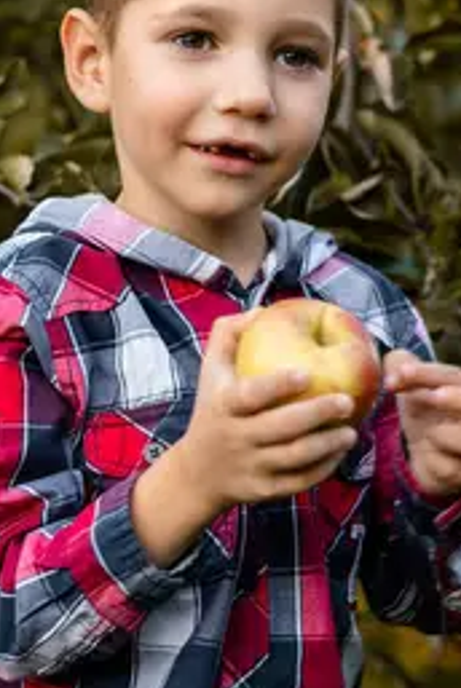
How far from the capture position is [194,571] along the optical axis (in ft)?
3.89

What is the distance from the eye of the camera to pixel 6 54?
91.3 inches

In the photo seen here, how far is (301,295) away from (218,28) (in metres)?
0.22

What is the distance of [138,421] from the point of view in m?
1.21

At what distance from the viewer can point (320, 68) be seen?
126 centimetres

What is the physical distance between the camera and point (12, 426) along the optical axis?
118 centimetres

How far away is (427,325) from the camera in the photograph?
1620 millimetres

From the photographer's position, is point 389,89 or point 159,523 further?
point 389,89

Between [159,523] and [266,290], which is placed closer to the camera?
[159,523]

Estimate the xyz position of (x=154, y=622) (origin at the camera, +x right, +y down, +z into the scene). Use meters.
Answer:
(-0.05, 0.17, 1.20)

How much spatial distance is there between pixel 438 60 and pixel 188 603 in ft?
3.81

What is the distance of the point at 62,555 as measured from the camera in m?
1.13

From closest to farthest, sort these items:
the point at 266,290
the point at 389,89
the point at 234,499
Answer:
the point at 234,499
the point at 266,290
the point at 389,89

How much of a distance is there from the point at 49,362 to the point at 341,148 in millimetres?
539

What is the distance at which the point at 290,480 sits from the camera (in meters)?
1.06

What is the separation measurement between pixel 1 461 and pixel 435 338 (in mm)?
584

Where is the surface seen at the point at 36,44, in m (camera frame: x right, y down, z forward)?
(-0.23, -0.35, 2.28)

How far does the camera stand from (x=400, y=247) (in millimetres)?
1619

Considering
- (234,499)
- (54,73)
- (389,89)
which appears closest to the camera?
(234,499)

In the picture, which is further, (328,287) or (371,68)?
(371,68)

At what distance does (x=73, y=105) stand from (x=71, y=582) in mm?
884

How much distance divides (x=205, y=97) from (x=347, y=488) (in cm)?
28

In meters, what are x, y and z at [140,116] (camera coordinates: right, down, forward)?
(-0.06, -0.14, 1.22)
